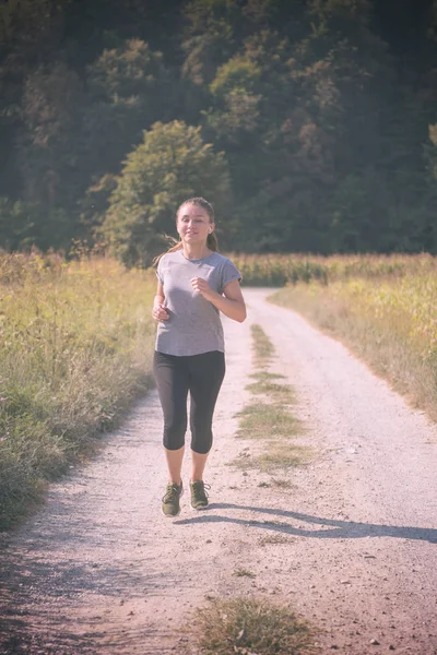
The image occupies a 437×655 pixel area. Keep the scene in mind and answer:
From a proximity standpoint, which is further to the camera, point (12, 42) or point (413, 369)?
point (12, 42)

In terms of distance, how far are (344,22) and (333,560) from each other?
261 ft

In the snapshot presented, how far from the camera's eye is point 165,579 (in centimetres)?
447

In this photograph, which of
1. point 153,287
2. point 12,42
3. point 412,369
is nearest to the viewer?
point 412,369

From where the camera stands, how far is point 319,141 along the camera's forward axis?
70.9 meters

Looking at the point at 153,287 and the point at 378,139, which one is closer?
the point at 153,287

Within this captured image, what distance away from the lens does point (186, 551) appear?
16.2ft

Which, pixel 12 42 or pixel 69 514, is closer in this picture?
pixel 69 514

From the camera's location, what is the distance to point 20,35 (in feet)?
247

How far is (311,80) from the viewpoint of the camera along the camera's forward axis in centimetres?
7419

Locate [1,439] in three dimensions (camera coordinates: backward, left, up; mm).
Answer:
(-5637, 1392, -719)

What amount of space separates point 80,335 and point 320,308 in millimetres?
13714

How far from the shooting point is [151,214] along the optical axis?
44938mm

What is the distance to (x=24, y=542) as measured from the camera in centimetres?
509

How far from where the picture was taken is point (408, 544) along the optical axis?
5086mm

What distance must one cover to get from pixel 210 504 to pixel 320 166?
6720 cm

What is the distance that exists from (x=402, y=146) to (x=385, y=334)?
63.0m

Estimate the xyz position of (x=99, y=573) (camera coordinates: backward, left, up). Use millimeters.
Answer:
(-4590, 619, -1287)

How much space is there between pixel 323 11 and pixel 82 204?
30119mm

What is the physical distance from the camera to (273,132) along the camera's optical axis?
71562 mm

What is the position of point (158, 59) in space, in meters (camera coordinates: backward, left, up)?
(-74.19, 5.03, 22.65)

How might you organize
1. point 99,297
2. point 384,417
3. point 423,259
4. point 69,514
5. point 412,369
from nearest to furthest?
1. point 69,514
2. point 384,417
3. point 412,369
4. point 99,297
5. point 423,259

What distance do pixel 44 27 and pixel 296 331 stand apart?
211ft
